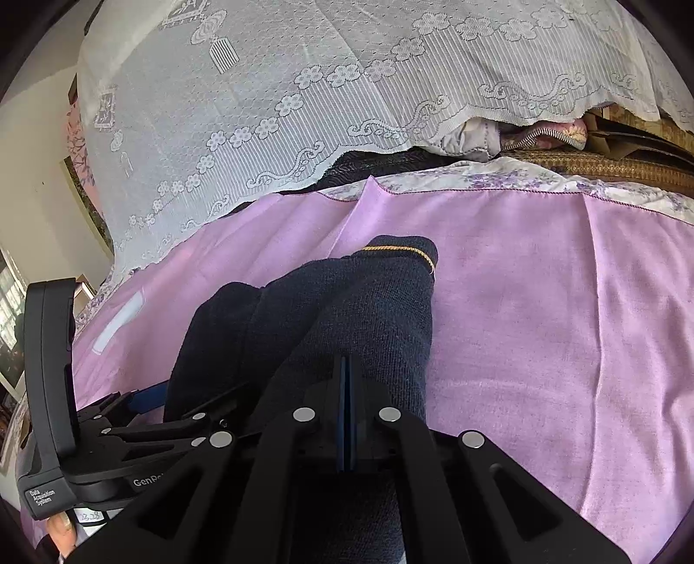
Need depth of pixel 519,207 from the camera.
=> Approximately 7.7 inches
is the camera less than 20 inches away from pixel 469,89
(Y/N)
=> Y
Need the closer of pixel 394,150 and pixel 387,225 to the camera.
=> Pixel 387,225
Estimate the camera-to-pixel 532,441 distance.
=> Approximately 3.6 inches
